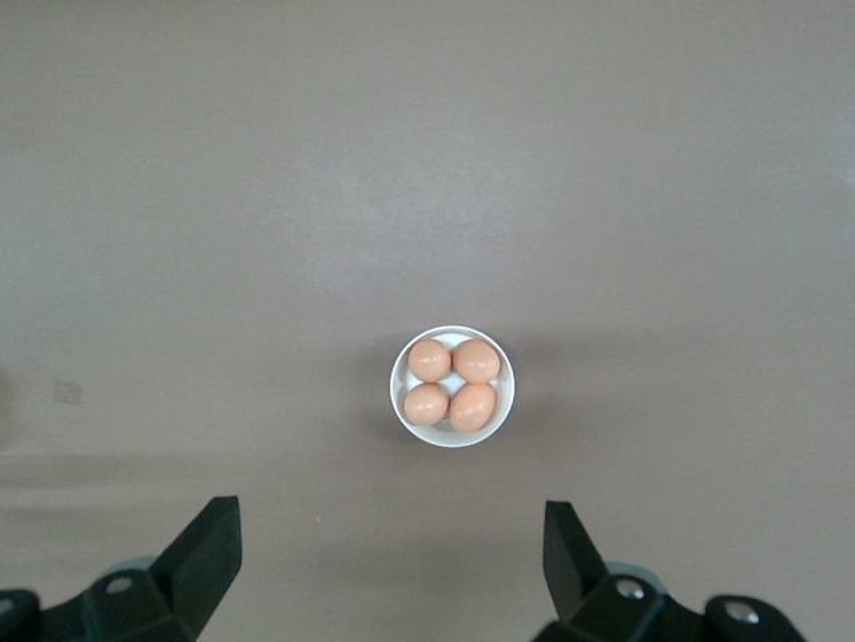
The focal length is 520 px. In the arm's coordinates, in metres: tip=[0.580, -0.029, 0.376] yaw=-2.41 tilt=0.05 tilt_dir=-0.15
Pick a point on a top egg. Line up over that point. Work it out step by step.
Top egg: at (429, 360)
Where the gripper would land: (427, 359)
Offset right in the picture ≈ 0.001 m
Offset up in the picture ≈ -0.001 m
Picture right, in the arm's axes = (cos(yaw), sin(yaw)) = (cos(-2.41), sin(-2.41)) = (-0.744, -0.668)
Picture up, in the arm's axes = (-sin(yaw), cos(yaw)) = (0.668, -0.744)
Move = offset right × picture right + offset up × picture up = 0.001 × (-0.744, -0.668) + (-0.001) × (0.668, -0.744) = (-0.001, 0.000) m
New position = tip + move = (0.580, -0.029) + (-0.001, 0.000) = (0.579, -0.029) m
Length of the move = √((-0.001)² + 0.000²) = 0.001 m
Already lined up (within 0.02 m)? 0.001 < 0.02, so yes
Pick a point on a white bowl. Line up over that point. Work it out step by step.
White bowl: at (444, 435)
Where the gripper would land: (427, 359)
Offset right in the picture ≈ 0.015 m
Offset up in the picture ≈ -0.078 m
Picture right, in the arm's axes = (cos(yaw), sin(yaw)) = (cos(-2.41), sin(-2.41)) = (-0.744, -0.668)
Picture up, in the arm's axes = (-sin(yaw), cos(yaw)) = (0.668, -0.744)
Move = offset right × picture right + offset up × picture up = 0.015 × (-0.744, -0.668) + (-0.078) × (0.668, -0.744) = (-0.063, 0.048) m
New position = tip + move = (0.580, -0.029) + (-0.063, 0.048) = (0.517, 0.019) m
Length of the move = √((-0.063)² + 0.048²) = 0.079 m
Already lined up (within 0.02 m)? 0.079 ≥ 0.02, so no
